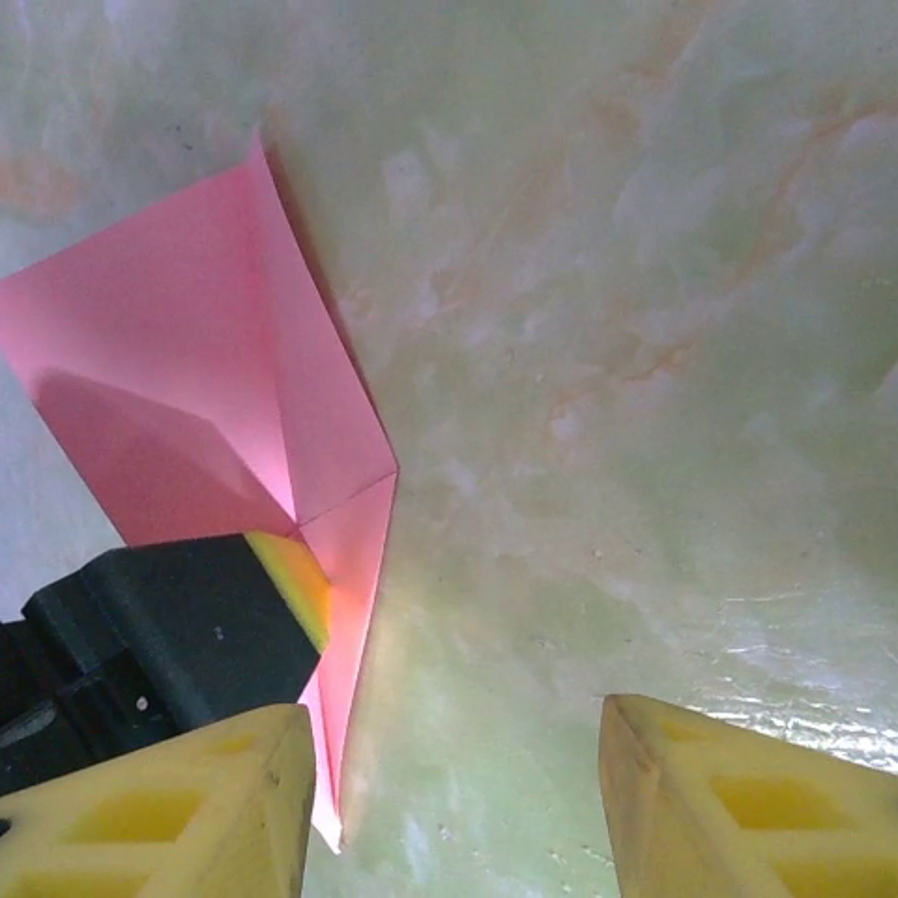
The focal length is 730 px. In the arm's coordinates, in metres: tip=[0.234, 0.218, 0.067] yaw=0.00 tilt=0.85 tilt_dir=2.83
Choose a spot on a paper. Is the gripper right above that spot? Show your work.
Paper: pixel (173, 347)
Spot straight below the gripper: (685, 606)
Error right in the image: about -0.147 m
Error up in the image: about 0.044 m
Image right, in the arm's axes = (cos(yaw), sin(yaw)) = (cos(0.00), sin(0.00)) = (1.000, 0.000)
Image up, in the arm's axes = (-sin(yaw), cos(yaw)) = (0.000, 1.000)
Move = error right * image right + error up * image up = -0.147 * (1.000, 0.000) + 0.044 * (0.000, 1.000) = (-0.147, 0.044) m
Target = tip + move = (0.234, 0.218) + (-0.147, 0.044) = (0.087, 0.262) m
Length of the move = sqrt((-0.147)^2 + 0.044^2) = 0.153 m
Lined up (within 0.02 m)? 0.153 >= 0.02, so no
